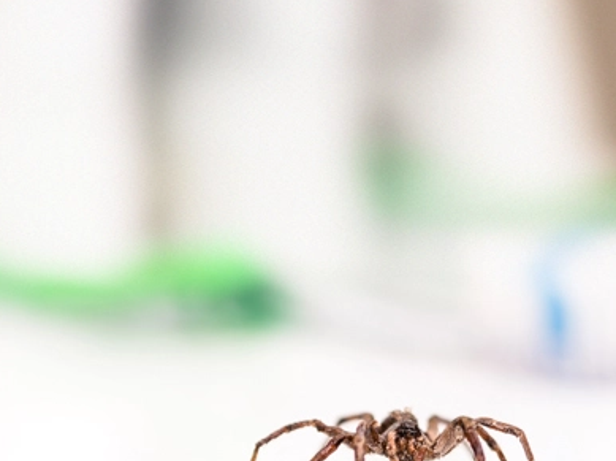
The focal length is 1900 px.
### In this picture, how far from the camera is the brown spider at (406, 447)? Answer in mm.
The brown spider at (406, 447) sits about 181 millimetres away.

